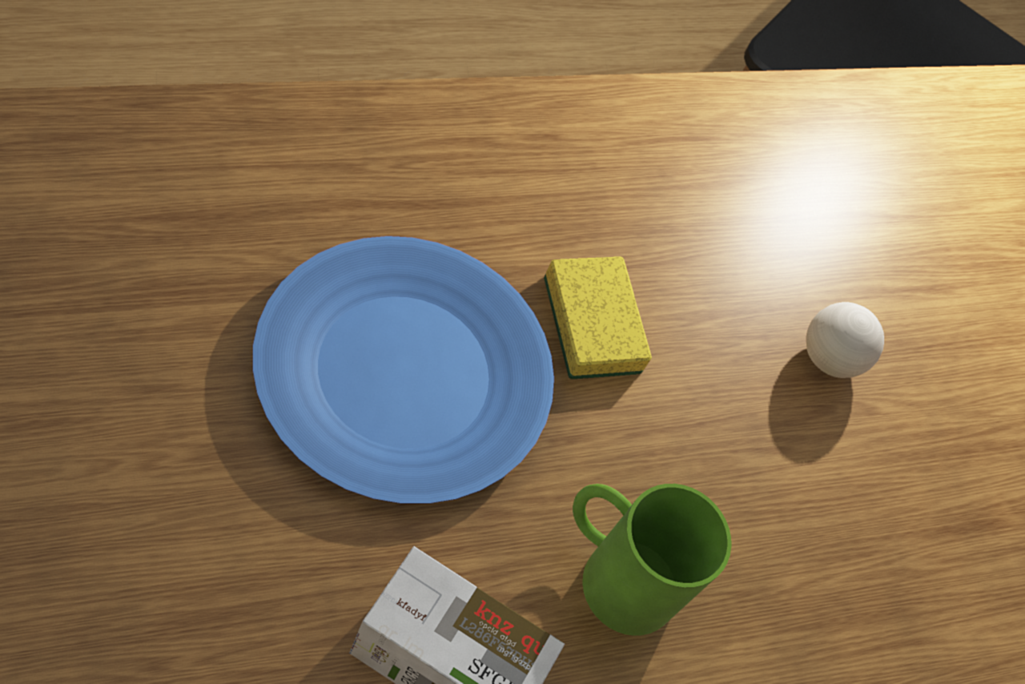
**depth check: the box located at x=449, y=632 beyond the plate located at x=403, y=369?**
No.

**What is the distance between the plate located at x=403, y=369 and the ball located at x=845, y=339, measured point to point in millimetres?**
378 mm.

**From this vantage point, how far off is the ball located at x=845, y=339 in millimetres?**
1070 mm.

**Camera distance of the point at x=740, y=504 in millimetres?**
1034 mm.

**Please estimate how far the point at x=740, y=504 lies from the point at x=826, y=349. Answer in millimetres.**
159 mm.

**the point at x=826, y=349 further than 510 mm from cam**
Yes.

**More than 2000 mm between the camera and the mug located at x=664, y=542?**
No.

**Range to the point at x=642, y=457 in millimetres?**
1034 mm.

